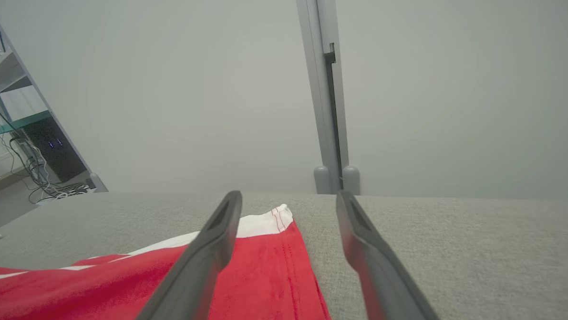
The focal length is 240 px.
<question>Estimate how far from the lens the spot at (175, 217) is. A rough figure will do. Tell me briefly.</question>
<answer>Close to 285 mm.</answer>
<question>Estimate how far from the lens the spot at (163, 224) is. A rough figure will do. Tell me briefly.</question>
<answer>Roughly 274 mm.</answer>
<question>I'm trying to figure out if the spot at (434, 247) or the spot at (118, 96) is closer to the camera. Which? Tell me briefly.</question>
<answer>It looks like the spot at (434, 247) is nearer.</answer>
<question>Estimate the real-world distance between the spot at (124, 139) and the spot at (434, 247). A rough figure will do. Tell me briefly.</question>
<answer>That's roughly 930 mm.</answer>
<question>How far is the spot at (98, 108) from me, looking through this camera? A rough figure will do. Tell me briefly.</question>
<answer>It's roughly 776 mm from the lens.</answer>
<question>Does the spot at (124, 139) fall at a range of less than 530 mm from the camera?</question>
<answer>No</answer>
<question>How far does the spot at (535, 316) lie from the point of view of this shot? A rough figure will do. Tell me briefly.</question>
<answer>Depth: 113 mm.</answer>
